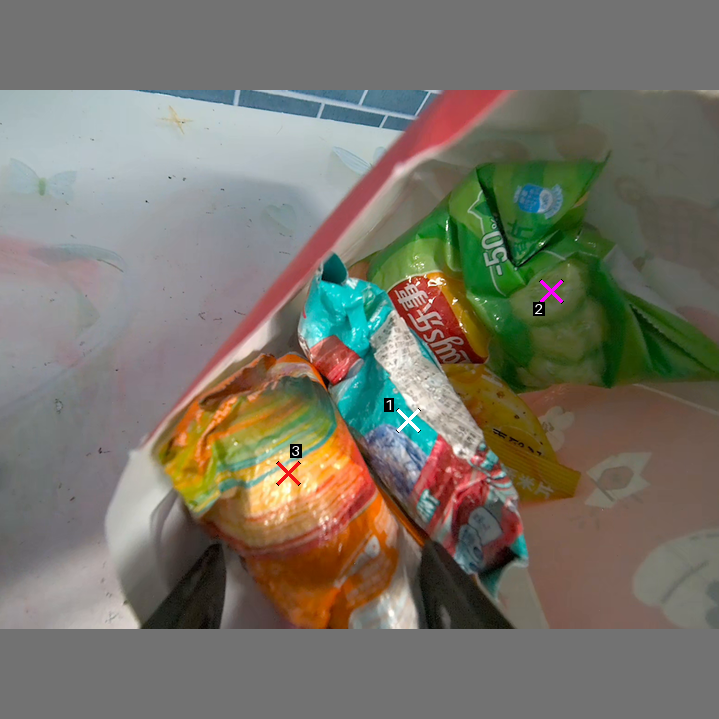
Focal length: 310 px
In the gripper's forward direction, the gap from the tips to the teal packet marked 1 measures 2 cm.
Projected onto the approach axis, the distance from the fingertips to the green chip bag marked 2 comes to 8 cm.
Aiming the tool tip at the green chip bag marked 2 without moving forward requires 11 cm right and 6 cm up.
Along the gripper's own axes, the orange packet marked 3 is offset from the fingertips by 1 cm left, 3 cm up and 0 cm back.
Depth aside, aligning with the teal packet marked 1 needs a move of 3 cm right and 3 cm up.
